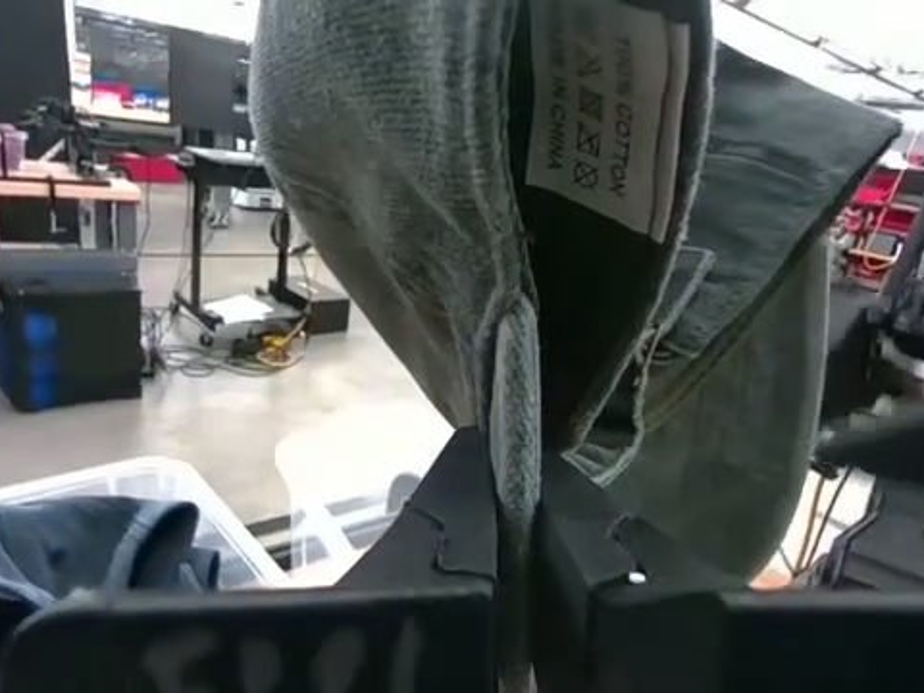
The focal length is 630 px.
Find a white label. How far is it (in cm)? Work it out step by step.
Location: (601, 51)
Endpoints: (533, 114), (660, 117)
Apparent size = √((660 − 533)² + (117 − 114)²) = 127 px
True size ≈ 2.0 cm
Depth = focal length × true size / apparent size = 630 × 2.0 / 127 = 9.9 cm
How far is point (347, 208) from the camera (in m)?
0.119
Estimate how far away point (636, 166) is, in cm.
10.2
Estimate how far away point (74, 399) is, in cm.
236.9
